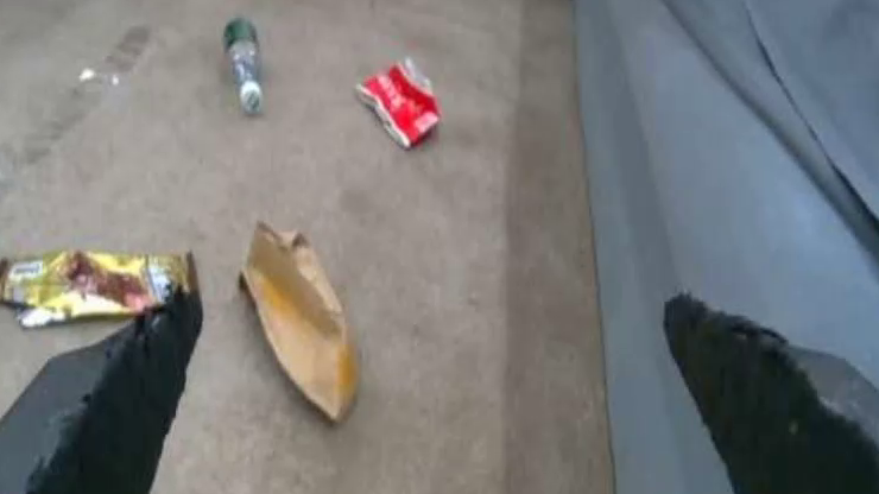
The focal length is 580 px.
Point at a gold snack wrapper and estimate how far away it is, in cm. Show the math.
Position in the image: (87, 282)
Edges: (87, 251), (94, 317)
Apparent span = sqrt((94 - 87)**2 + (317 - 251)**2) = 66 px
Physical span ~ 6.5 cm
Depth = focal length * physical span / apparent span = 580 * 6.5 / 66 = 57.1 cm
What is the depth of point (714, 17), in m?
0.493
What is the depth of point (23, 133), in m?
0.764
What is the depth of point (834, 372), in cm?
9.2
